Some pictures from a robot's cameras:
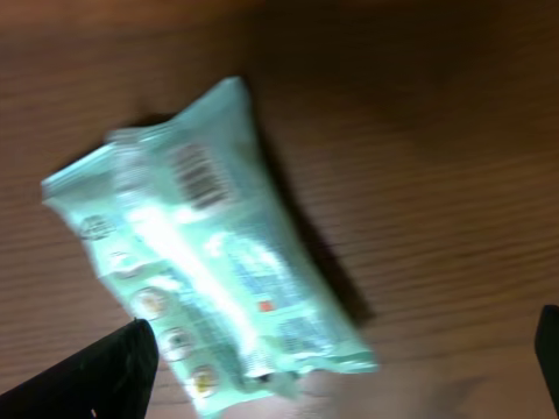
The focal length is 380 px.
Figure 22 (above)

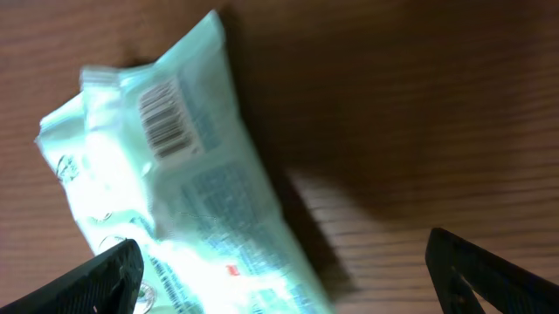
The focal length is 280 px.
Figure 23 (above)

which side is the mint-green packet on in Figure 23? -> Left.
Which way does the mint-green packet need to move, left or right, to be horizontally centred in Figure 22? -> Right.
